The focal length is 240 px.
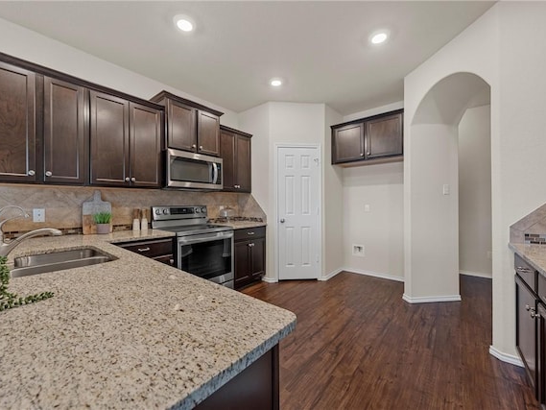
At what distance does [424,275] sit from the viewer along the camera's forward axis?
2855 millimetres

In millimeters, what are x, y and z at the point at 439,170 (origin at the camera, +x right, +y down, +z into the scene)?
(1932, -403, 2867)

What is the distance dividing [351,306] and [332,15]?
2.80m

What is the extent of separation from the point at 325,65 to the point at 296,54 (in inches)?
15.9

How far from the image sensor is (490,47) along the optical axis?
6.29ft

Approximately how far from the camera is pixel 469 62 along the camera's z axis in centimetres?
212

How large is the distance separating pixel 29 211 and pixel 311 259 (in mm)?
3204

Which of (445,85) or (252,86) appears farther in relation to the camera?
(252,86)

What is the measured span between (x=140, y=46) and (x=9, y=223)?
1.94 m

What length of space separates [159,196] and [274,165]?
1631mm

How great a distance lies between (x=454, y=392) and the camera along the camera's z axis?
152cm

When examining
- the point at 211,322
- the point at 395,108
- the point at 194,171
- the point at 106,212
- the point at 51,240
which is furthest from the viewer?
the point at 395,108

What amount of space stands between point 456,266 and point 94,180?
13.0 ft

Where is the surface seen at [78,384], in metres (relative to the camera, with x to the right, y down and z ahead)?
(-0.33, 0.30, 0.40)

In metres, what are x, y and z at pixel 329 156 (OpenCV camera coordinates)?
(0.87, -0.75, 3.79)

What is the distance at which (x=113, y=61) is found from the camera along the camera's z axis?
2.54 meters

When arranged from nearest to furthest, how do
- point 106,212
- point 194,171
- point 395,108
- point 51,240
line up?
point 51,240
point 106,212
point 194,171
point 395,108

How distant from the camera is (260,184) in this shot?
373 cm

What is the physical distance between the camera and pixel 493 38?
1.89 metres

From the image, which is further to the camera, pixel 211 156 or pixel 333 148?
pixel 333 148

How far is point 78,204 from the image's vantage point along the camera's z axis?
2.33m

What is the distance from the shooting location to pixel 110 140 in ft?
7.42
